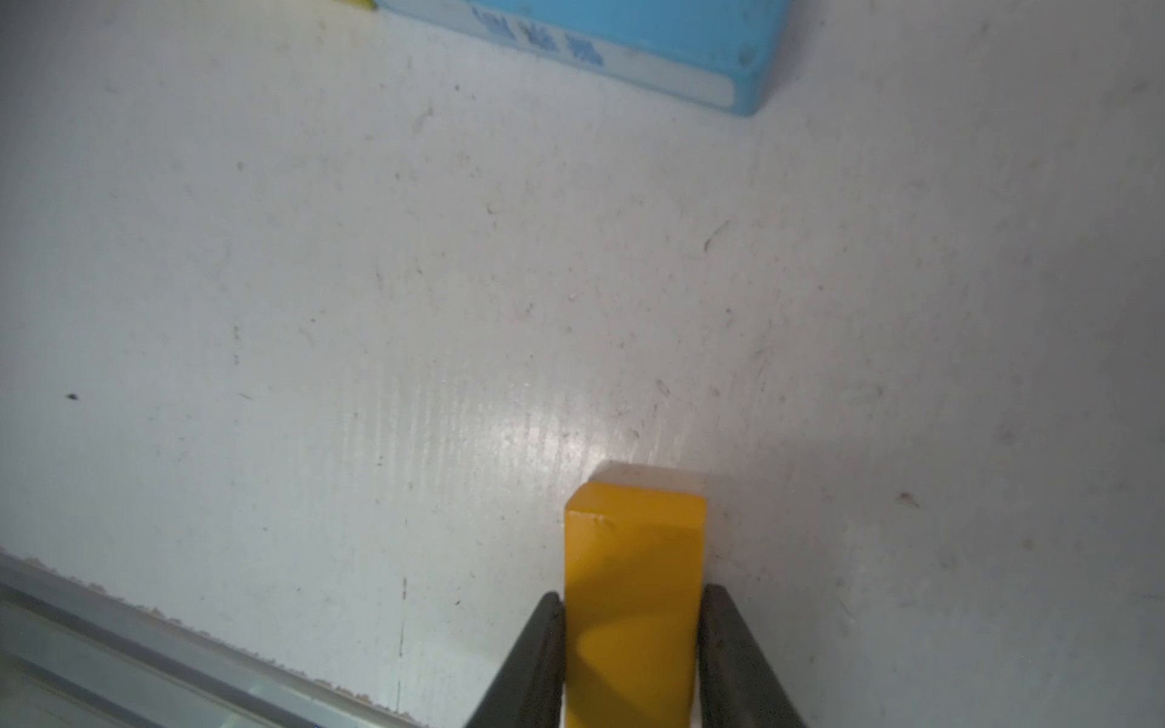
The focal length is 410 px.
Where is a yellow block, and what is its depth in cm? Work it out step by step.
Location: (633, 529)
Endpoints: (565, 604), (698, 611)
Apparent span = √((698 − 565)² + (611 − 604)²) = 133 px
True span ≈ 2.6 cm
Depth = focal length × true span / apparent span = 410 × 2.6 / 133 = 8.0 cm
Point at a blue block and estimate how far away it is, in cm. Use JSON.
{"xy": [698, 49], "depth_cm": 6.5}
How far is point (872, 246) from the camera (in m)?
0.07
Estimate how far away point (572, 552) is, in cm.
8.1
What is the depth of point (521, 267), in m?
0.09
